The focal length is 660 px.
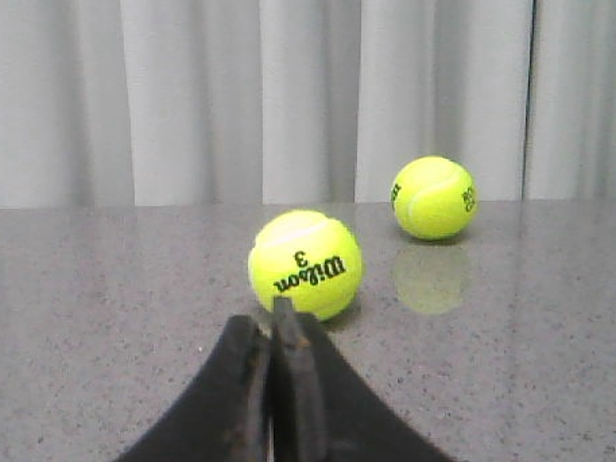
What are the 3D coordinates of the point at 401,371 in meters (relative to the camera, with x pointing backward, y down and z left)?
(-0.359, 0.074, -0.049)

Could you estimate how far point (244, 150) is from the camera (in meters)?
0.683

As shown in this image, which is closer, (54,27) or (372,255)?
(372,255)

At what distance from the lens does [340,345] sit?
1.270 ft

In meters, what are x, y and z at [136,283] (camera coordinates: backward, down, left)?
(-0.498, 0.040, 0.130)

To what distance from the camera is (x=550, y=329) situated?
40.0cm

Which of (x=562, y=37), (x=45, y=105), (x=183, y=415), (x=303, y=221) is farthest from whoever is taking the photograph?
(x=45, y=105)

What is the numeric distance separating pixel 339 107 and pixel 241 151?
0.111 meters

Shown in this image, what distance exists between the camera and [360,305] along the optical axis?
441 mm

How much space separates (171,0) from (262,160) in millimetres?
181

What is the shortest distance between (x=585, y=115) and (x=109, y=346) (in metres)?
0.499

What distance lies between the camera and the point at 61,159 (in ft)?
2.277

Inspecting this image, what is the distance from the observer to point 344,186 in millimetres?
692

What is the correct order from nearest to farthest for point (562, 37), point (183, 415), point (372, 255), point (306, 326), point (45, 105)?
point (183, 415), point (306, 326), point (372, 255), point (562, 37), point (45, 105)

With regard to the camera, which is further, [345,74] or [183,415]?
[345,74]

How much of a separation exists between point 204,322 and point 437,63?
37.0 centimetres

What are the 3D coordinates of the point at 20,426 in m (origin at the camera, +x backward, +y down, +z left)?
(-0.319, 0.095, 0.140)

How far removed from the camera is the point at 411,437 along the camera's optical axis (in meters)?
0.080

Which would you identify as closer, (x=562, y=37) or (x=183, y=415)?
(x=183, y=415)

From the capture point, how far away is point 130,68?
65.2 centimetres

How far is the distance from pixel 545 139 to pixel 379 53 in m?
0.182

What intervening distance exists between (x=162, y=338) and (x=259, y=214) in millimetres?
272

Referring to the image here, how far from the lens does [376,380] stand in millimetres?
349
